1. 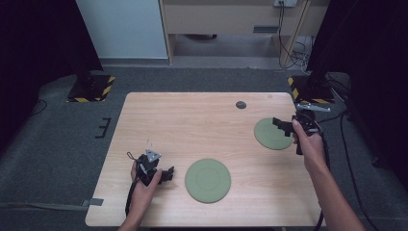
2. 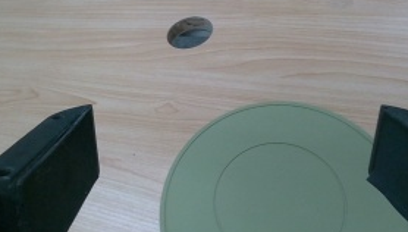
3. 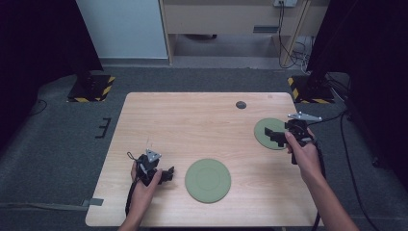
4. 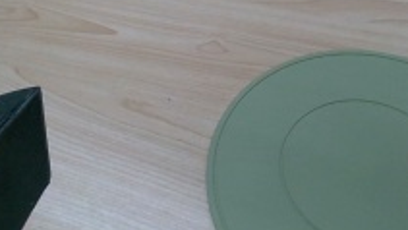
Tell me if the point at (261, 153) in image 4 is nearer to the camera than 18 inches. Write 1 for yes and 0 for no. 1
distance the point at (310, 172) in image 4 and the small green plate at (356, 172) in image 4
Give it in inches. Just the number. 0.9
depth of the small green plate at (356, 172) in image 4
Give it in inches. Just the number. 8.5
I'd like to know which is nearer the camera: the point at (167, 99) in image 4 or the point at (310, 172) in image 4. point at (310, 172) in image 4
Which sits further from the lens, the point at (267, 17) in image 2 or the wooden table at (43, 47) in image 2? wooden table at (43, 47) in image 2
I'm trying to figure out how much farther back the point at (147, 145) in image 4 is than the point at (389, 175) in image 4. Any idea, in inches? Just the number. 1.3
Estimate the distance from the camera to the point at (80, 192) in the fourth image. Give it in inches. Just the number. 9.2
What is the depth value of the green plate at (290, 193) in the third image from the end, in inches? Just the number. 8.4
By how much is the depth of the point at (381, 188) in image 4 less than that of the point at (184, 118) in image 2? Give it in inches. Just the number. 2.5
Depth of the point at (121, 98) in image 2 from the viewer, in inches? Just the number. 11.8
